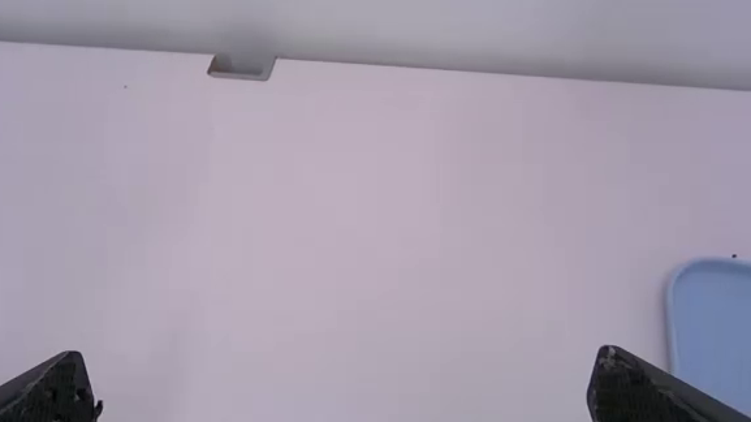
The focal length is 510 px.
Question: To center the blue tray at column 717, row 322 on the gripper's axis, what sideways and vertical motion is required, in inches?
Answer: Shift 9.6 in to the right and 5.7 in down.

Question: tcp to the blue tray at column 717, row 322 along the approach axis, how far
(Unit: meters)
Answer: Around 0.187 m to go.

